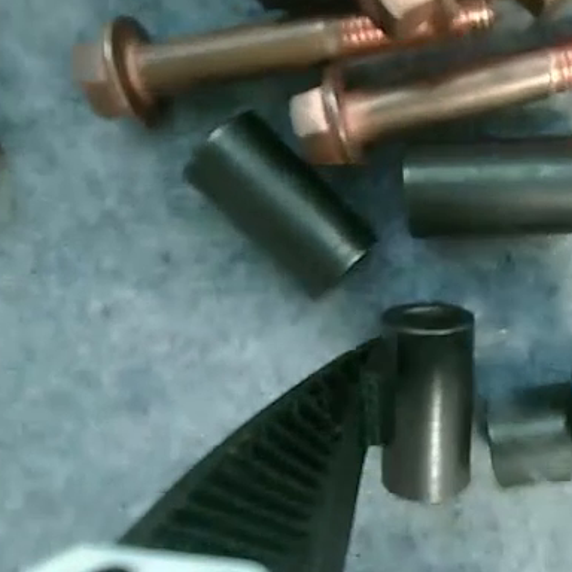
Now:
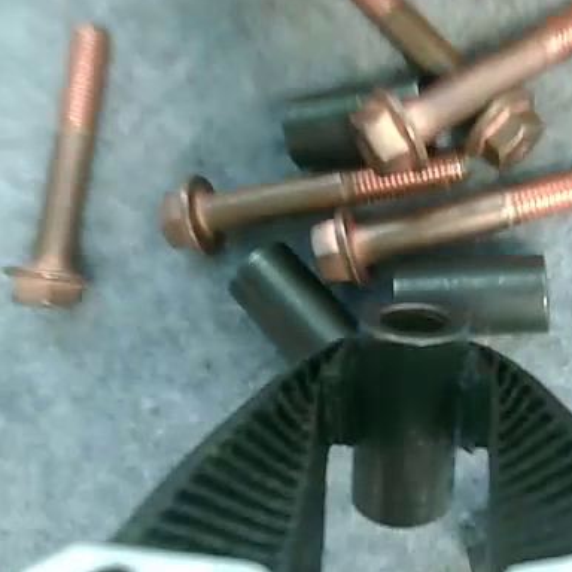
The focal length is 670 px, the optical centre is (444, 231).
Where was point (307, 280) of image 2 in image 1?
[286, 161]
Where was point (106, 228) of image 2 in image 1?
[4, 80]
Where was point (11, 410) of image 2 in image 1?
out of view
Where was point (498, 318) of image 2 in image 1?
[536, 216]
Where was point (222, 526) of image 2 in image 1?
on the gripper
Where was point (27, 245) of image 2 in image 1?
out of view
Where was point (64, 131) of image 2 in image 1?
out of view
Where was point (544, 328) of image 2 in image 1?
out of view
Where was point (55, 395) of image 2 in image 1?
out of view
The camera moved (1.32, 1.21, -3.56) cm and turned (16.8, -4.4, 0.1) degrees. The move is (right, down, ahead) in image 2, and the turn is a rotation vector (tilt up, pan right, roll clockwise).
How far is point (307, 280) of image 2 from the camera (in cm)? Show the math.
Match in image 1: (286, 161)
Lens distortion: small
With the camera's turn undone = (286, 161) rotated by (-16.8, 4.4, -0.1) degrees = (338, 359)
Shift in y = 359 - 280 = 79 px
Pixels from centre = 359 - 231 = 128 px
Depth = (focal length × move down - pixels from centre × move ahead) / shift = (670 × 1.21 - 128 × (-3.56)) / 79 = (810.7 - (-455.68)) / 79 = 1266.38 / 79 = 16.0 cm
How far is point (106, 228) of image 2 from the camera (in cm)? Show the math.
Match in image 1: (4, 80)
Lens distortion: small
With the camera's turn undone = (4, 80) rotated by (-16.8, 4.4, -0.1) degrees = (82, 282)
Shift in y = 282 - 228 = 54 px
Pixels from centre = 282 - 231 = 51 px
Depth = (focal length × move down - pixels from centre × move ahead) / shift = (670 × 1.21 - 51 × (-3.56)) / 54 = (810.7 - (-181.56)) / 54 = 992.26 / 54 = 18.4 cm
